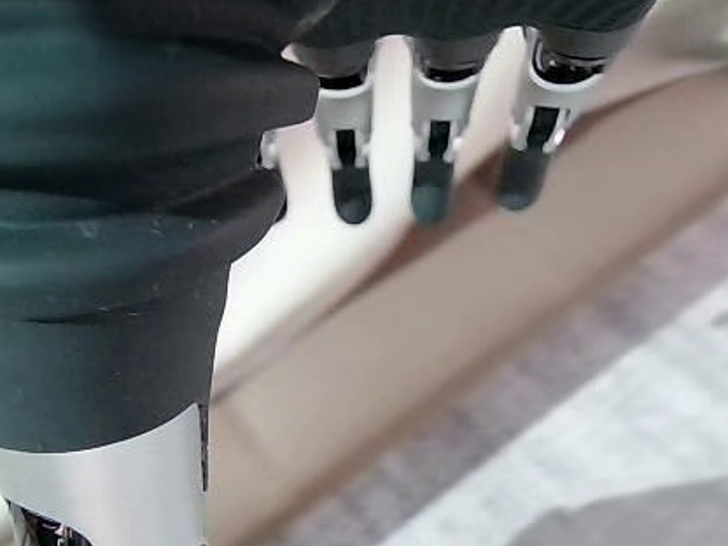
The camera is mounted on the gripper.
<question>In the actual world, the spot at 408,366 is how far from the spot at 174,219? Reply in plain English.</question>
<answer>Close to 29.8 cm.</answer>
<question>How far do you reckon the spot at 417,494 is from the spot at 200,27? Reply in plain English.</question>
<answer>Around 53.7 cm, point to point.</answer>
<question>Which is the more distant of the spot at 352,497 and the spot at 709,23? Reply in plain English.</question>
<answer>The spot at 352,497 is the more distant one.</answer>
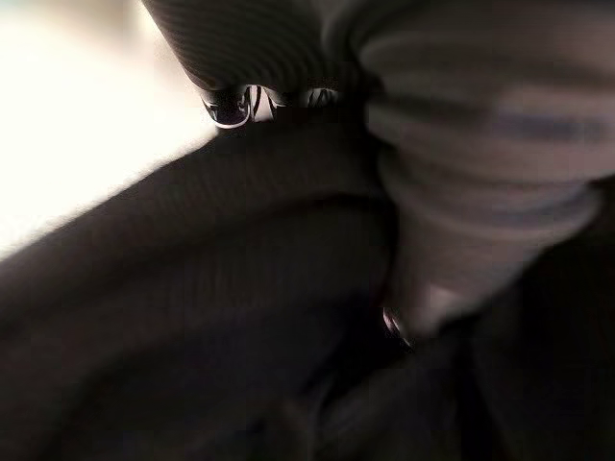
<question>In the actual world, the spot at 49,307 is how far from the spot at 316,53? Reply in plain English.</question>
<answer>Close to 9.0 cm.</answer>
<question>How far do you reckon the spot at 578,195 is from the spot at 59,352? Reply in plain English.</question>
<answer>Around 12.5 cm, point to point.</answer>
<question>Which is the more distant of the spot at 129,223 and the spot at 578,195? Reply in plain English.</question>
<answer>The spot at 129,223 is the more distant one.</answer>
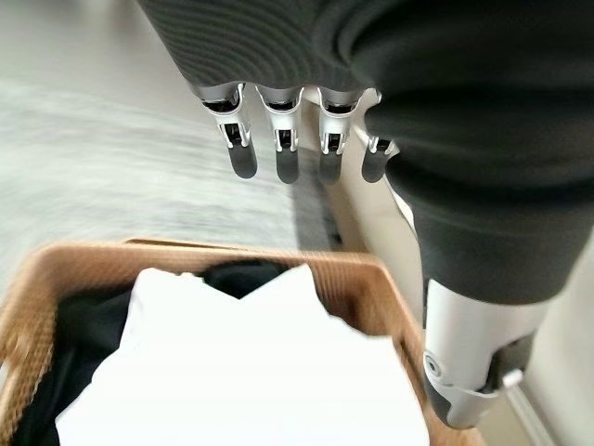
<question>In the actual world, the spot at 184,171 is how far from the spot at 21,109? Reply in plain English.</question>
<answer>Close to 45.1 cm.</answer>
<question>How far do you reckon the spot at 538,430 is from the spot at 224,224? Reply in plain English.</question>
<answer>Around 62.8 cm, point to point.</answer>
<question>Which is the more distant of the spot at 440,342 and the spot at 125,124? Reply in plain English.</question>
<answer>The spot at 125,124 is the more distant one.</answer>
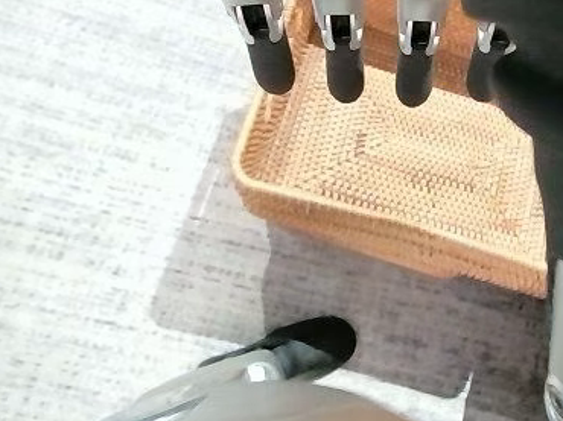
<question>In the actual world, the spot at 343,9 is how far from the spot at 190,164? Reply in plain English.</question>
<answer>Close to 51.9 cm.</answer>
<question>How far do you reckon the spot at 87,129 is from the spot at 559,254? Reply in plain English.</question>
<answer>Around 68.0 cm, point to point.</answer>
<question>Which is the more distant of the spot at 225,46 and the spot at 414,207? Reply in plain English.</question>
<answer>The spot at 225,46 is the more distant one.</answer>
